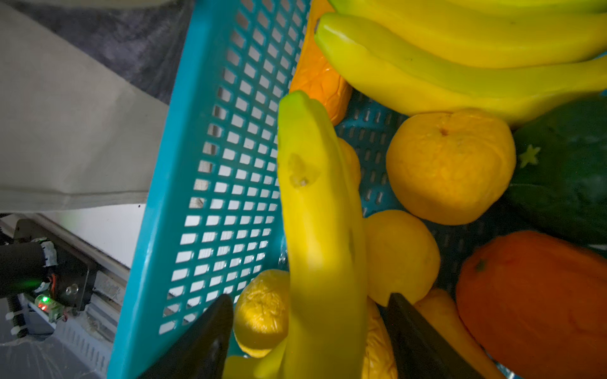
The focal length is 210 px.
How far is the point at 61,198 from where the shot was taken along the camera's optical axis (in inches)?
5.74

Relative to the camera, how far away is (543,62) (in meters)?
0.120

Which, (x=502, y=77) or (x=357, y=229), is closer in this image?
(x=357, y=229)

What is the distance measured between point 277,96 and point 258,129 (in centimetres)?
3.1

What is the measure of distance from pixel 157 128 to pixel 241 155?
92 mm

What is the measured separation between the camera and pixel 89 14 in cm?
11.3

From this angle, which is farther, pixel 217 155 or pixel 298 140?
pixel 217 155

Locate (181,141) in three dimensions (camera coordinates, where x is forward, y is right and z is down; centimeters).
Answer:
(11.5, -7.0, -2.2)

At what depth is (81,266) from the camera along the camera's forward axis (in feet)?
0.922

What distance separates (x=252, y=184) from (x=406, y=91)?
4.81 inches

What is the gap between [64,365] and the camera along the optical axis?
28.5 cm

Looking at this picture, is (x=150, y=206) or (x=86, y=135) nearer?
(x=150, y=206)

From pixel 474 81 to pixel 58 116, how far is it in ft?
0.813

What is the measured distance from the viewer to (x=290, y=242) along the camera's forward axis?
0.267ft

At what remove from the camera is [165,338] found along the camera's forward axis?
0.438 feet

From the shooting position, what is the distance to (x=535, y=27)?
0.118m

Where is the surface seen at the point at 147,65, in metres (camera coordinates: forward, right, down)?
(0.144, -0.111, -0.075)
